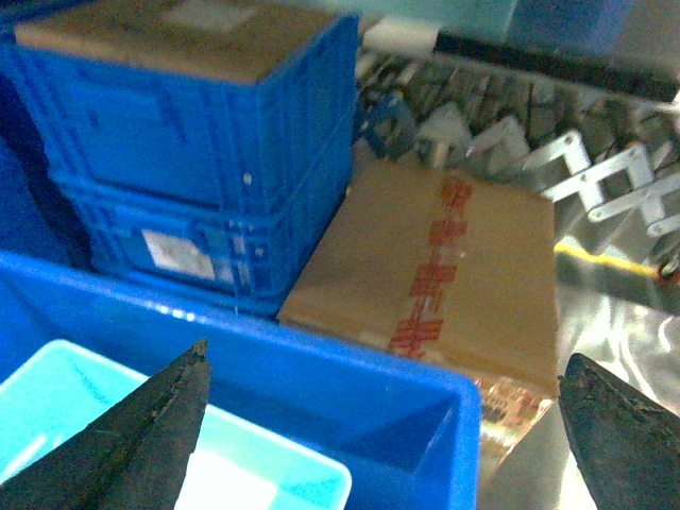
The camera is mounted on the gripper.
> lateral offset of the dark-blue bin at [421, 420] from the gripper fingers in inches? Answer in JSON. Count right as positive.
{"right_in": 2}
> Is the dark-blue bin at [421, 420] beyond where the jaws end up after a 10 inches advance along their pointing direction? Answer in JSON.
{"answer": false}
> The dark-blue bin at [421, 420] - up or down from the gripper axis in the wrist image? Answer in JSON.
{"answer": "down"}
